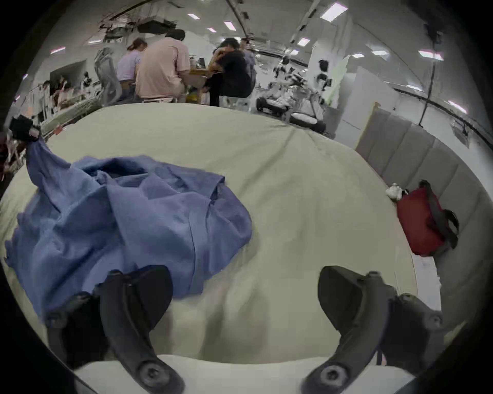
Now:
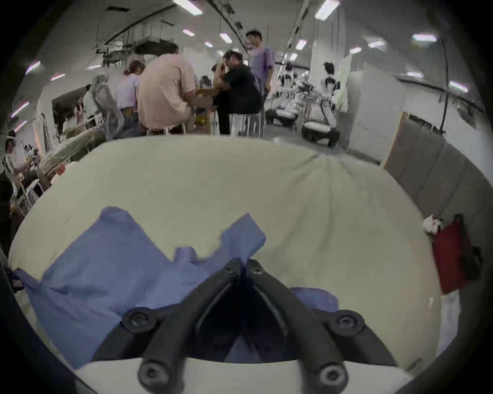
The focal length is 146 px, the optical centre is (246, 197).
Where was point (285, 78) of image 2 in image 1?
[280, 70]
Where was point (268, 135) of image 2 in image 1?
hidden
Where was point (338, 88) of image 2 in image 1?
[329, 85]
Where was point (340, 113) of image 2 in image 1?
[329, 109]
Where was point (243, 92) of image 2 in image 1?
[235, 76]
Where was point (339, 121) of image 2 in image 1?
[327, 116]
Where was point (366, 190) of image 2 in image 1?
[325, 151]
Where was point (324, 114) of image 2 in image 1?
[313, 107]
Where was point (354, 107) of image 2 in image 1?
[343, 104]
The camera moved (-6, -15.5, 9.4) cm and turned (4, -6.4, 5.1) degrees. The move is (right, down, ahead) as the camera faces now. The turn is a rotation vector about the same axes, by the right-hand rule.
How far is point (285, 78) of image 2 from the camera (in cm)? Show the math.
In image 1: (280, 70)
Lens distortion: too large to triangulate
Depth by eye ~ 237.2 cm
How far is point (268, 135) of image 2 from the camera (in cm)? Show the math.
In image 1: hidden, so can't triangulate
Depth by eye ~ 237.6 cm
